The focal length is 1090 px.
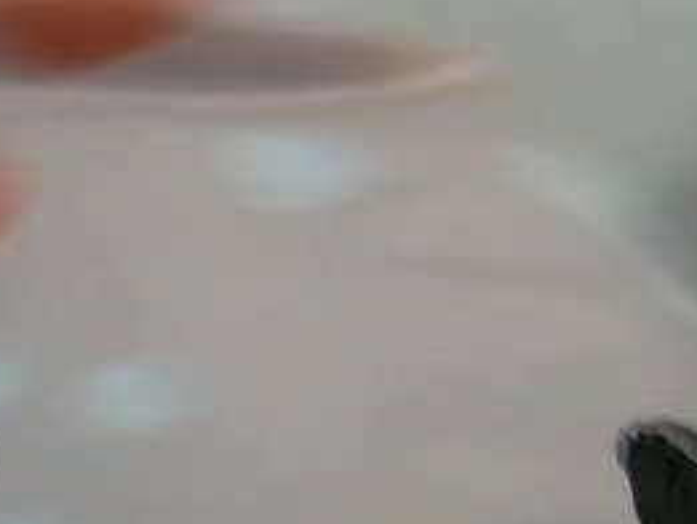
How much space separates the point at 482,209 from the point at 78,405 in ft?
0.313

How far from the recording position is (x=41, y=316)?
163 millimetres

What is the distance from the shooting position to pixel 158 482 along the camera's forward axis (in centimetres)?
15.1

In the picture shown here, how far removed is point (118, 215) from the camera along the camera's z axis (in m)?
0.179

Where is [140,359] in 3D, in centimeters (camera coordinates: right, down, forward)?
(-3.2, 1.5, 16.2)

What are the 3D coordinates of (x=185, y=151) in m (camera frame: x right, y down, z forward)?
(-0.029, -0.020, 0.194)

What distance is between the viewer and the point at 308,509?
15.6 centimetres

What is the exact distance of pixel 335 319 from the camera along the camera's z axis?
0.594 feet

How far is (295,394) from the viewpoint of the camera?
0.550 feet

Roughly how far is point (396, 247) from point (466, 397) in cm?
3.2

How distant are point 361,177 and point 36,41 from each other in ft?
0.213

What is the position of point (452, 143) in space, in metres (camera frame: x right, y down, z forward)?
(0.021, -0.024, 0.232)

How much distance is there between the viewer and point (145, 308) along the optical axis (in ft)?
0.553

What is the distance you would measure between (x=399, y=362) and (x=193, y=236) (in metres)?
0.040

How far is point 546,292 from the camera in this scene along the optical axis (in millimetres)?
208

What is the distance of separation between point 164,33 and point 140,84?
14mm

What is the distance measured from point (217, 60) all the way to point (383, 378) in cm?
7.4

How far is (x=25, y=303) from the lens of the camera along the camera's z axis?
16.3 cm
